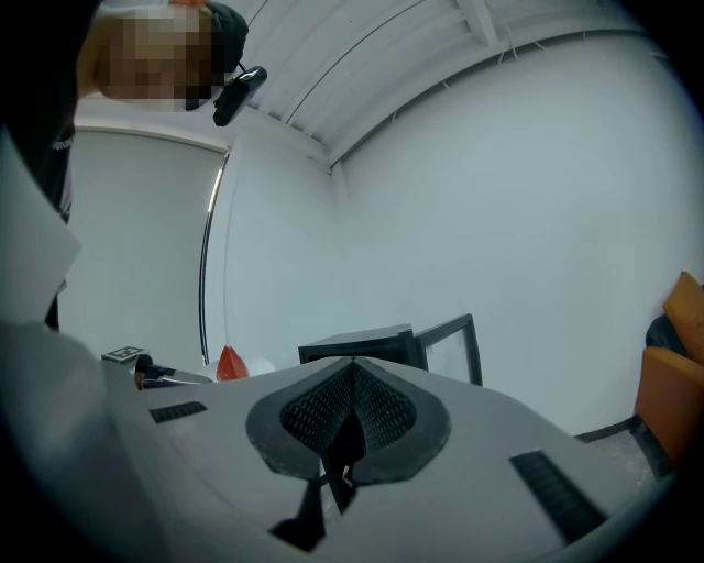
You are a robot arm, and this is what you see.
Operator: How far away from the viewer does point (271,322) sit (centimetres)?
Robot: About 83.2 cm
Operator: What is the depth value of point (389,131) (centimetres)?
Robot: About 118.1 cm
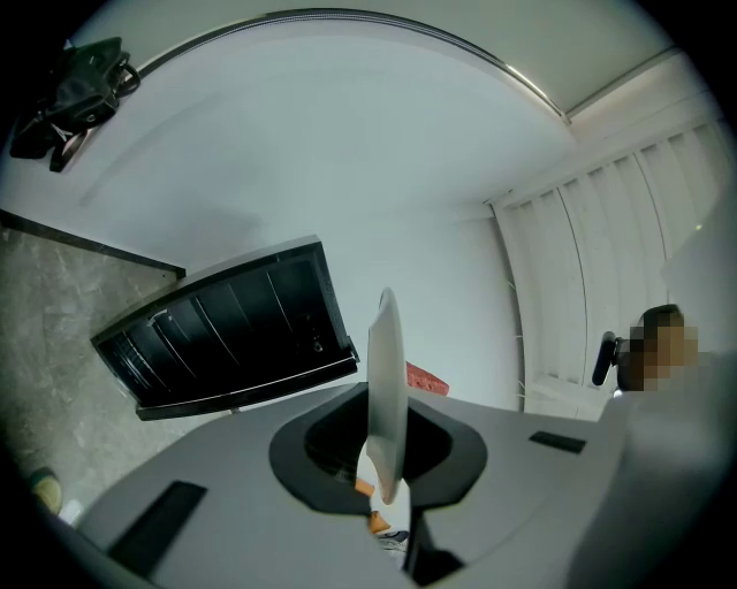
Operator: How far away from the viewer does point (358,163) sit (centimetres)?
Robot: About 62.6 cm
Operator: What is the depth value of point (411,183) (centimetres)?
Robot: About 87.8 cm
